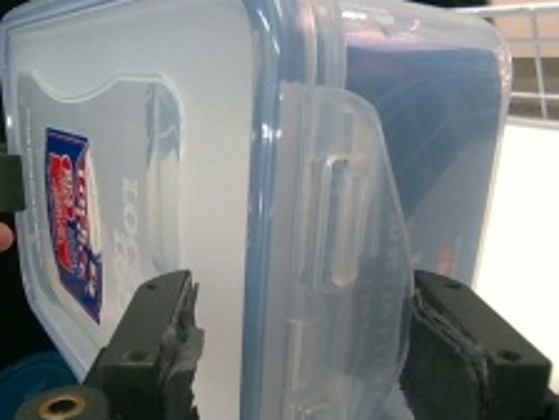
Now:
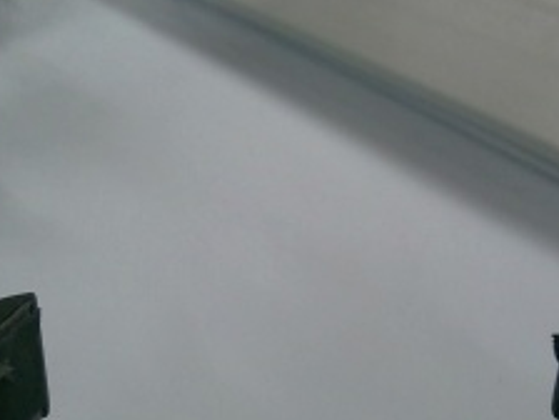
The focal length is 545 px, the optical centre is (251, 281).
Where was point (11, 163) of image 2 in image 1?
out of view
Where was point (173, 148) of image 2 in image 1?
out of view
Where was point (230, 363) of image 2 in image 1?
out of view
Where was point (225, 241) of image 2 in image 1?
out of view
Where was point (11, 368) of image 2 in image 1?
on the gripper
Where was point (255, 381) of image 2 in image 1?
out of view
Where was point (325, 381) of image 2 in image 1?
out of view
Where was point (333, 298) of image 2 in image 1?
out of view
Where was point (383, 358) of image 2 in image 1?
out of view
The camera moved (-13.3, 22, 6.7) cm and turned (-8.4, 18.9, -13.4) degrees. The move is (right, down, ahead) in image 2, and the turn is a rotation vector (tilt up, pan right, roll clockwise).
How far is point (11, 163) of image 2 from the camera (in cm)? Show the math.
Same point in image 1: out of view, so can't triangulate
Depth ≈ 26.7 cm
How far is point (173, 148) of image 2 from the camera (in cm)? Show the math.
Same point in image 1: out of view, so can't triangulate
Depth ≈ 27.2 cm
